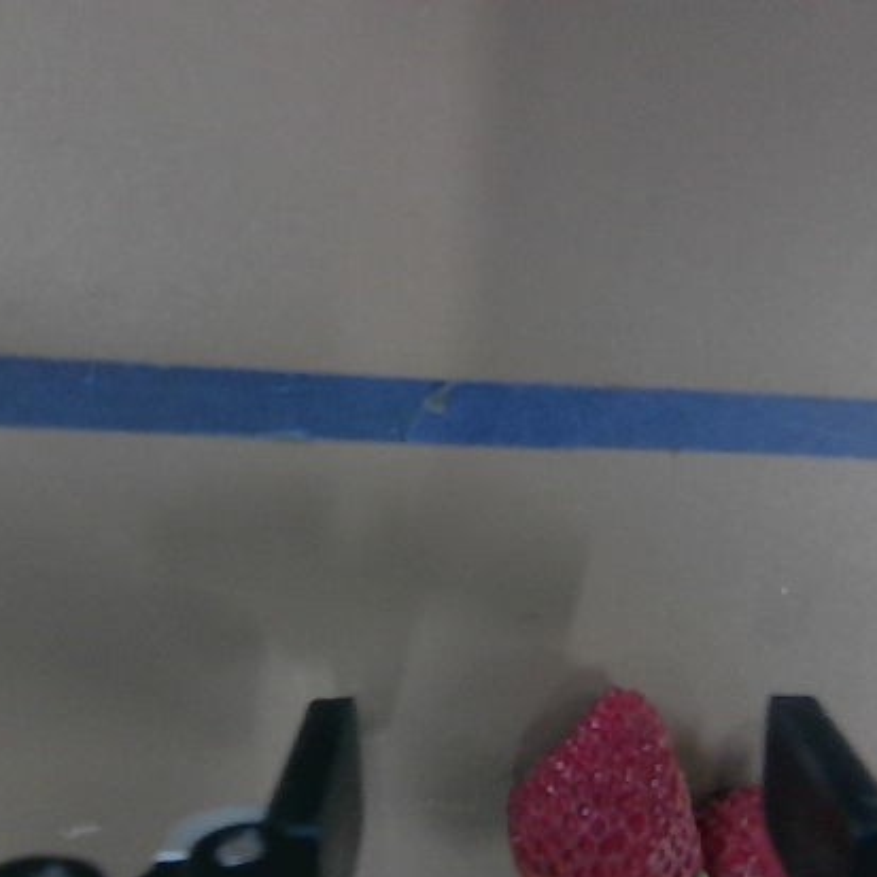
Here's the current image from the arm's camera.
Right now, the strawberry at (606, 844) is 0.6 in from the gripper tips.
